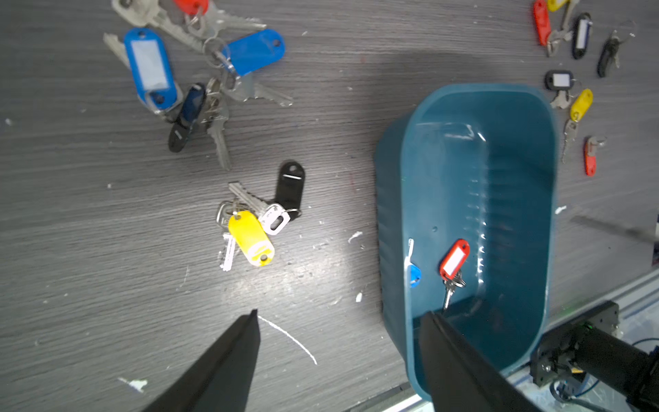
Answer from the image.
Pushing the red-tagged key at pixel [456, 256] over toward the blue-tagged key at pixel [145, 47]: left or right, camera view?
Left
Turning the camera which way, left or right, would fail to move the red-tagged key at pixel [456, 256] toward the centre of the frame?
Left
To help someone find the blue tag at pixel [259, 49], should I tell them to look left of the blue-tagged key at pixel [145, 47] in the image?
No
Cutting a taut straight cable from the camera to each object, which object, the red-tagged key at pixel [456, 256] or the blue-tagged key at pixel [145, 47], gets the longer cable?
The red-tagged key
